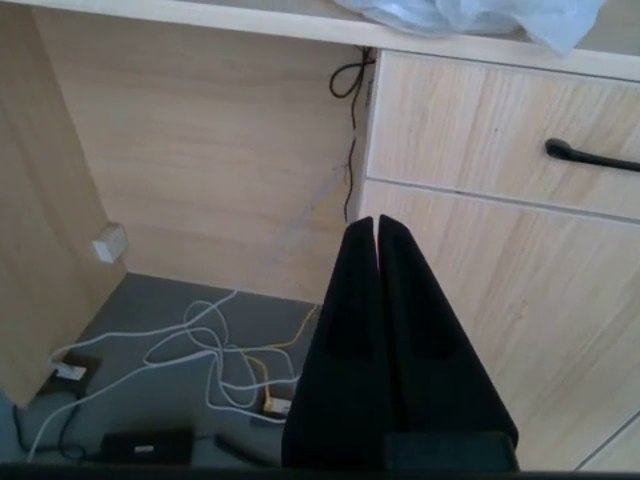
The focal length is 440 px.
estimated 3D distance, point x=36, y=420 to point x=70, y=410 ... 7.1 cm
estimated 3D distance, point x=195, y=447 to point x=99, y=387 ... 30.6 cm
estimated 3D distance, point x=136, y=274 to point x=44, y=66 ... 62.8 cm
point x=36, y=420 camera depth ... 108.0 cm
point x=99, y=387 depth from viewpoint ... 113.8 cm
